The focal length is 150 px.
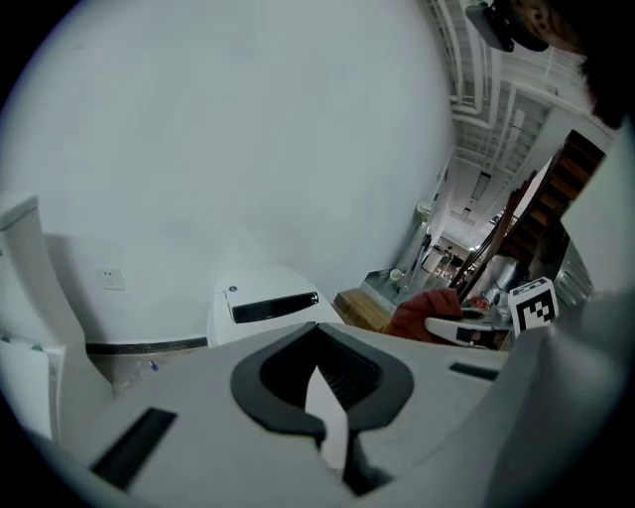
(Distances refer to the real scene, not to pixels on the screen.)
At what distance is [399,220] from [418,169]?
485 mm

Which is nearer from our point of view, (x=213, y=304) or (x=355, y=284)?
(x=213, y=304)

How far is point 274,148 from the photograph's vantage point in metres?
0.381

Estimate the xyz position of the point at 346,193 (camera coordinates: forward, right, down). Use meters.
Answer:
(0.675, 0.144, -0.279)

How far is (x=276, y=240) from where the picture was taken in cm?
56.9

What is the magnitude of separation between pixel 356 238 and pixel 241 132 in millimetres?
813

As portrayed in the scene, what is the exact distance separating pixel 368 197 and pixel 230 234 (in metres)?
0.720

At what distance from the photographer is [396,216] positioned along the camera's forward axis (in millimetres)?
1179

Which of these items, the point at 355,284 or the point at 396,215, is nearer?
the point at 396,215

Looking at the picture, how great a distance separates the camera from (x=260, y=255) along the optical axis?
0.555m

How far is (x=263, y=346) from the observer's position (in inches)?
2.86

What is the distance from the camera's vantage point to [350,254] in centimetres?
99.6

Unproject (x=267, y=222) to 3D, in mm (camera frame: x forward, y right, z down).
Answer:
(506, -172, -106)

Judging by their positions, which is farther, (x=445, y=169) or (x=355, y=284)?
(x=445, y=169)

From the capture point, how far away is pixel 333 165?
54.2 centimetres

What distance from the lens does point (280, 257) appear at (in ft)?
2.054

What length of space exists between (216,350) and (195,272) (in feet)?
1.624
